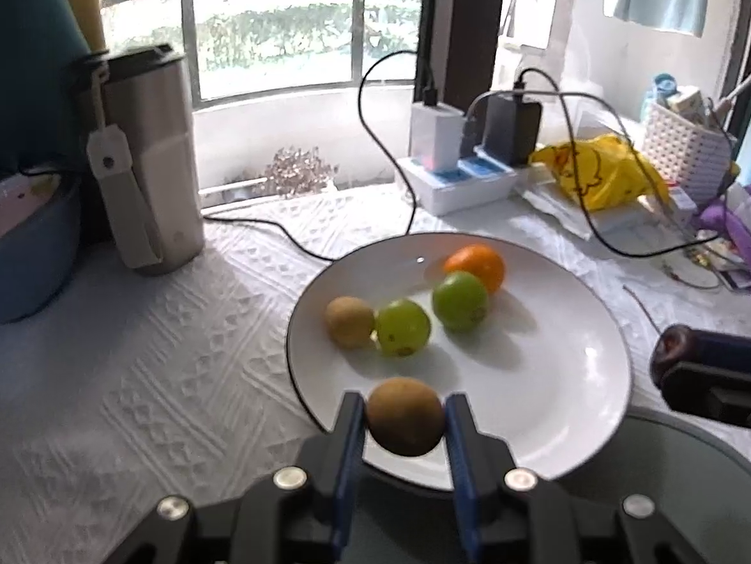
Suppose a cable pulls the orange at column 480, row 260 and the small brown fruit at column 405, row 415 toward the lens at the same speed. Does the orange at column 480, row 260 arrive first?

No.

Would the orange at column 480, row 260 lead if the orange at column 480, row 260 and the small brown fruit at column 405, row 415 got reeled in toward the camera together?

No.

